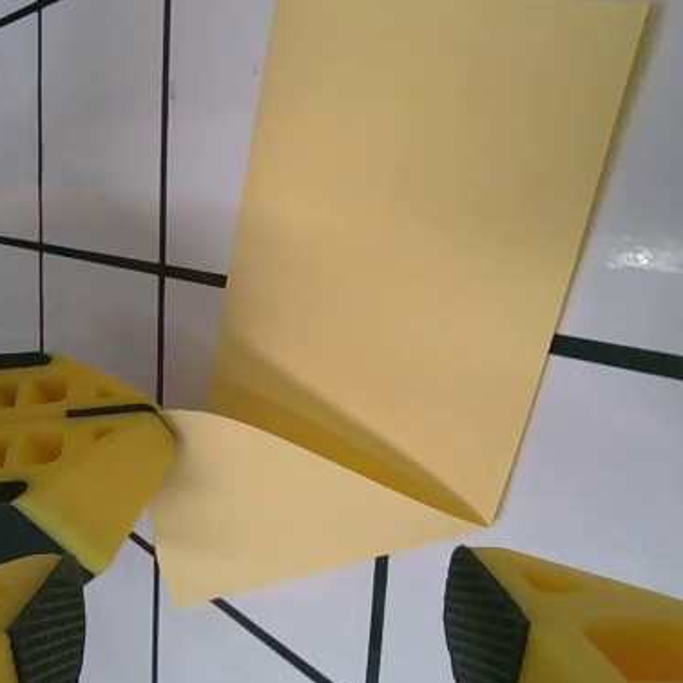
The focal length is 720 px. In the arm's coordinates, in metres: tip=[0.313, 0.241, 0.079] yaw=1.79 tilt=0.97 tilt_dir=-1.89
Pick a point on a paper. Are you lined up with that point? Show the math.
Paper: at (433, 134)
Spot straight below the gripper: (544, 496)
Gap right in the picture ≈ -0.022 m
Gap up in the picture ≈ 0.071 m
Picture right, in the arm's axes = (cos(yaw), sin(yaw)) = (cos(1.79), sin(1.79)) = (-0.217, 0.976)
Picture up, in the arm's axes = (-sin(yaw), cos(yaw)) = (-0.976, -0.217)
Move = gap right * picture right + gap up * picture up = -0.022 * (-0.217, 0.976) + 0.071 * (-0.976, -0.217) = (-0.065, -0.037) m
Target = tip + move = (0.313, 0.241) + (-0.065, -0.037) = (0.248, 0.204) m
Length of the move = sqrt((-0.065)^2 + (-0.037)^2) = 0.075 m
Lined up (within 0.02 m)? 0.075 >= 0.02, so no
